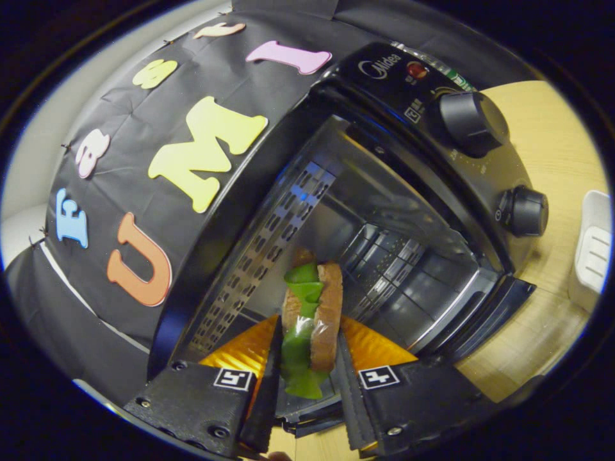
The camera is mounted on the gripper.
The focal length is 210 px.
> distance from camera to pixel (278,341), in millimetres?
102
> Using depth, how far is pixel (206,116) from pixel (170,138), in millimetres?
144
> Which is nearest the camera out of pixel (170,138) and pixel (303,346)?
pixel (303,346)
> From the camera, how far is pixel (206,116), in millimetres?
493
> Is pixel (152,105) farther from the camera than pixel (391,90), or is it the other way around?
pixel (152,105)
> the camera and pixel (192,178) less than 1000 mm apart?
yes
